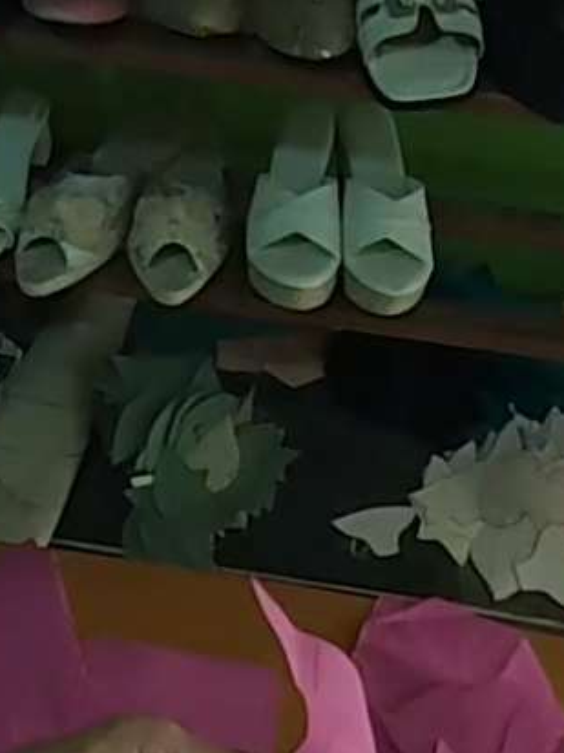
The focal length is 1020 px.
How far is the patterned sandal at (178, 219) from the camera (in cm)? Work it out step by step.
Edge pixels: (201, 150), (163, 305)
Real span ≈ 14.7 cm
Span in the image = √((201 − 163)² + (305 − 150)²) = 160 px
Distance = focal length × real span ÷ span in the image = 1020 × 14.7 ÷ 160 = 93.7 cm
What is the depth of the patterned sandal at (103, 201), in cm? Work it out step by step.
Edge pixels: (130, 129), (29, 297)
Real span ≈ 17.9 cm
Span in the image = √((130 − 29)² + (297 − 129)²) = 196 px
Distance = focal length × real span ÷ span in the image = 1020 × 17.9 ÷ 196 = 93.2 cm
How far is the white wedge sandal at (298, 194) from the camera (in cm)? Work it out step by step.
Edge pixels: (299, 103), (299, 312)
Real span ≈ 19.0 cm
Span in the image = 312 − 103 = 209 px
Distance = focal length × real span ÷ span in the image = 1020 × 19.0 ÷ 209 = 92.7 cm
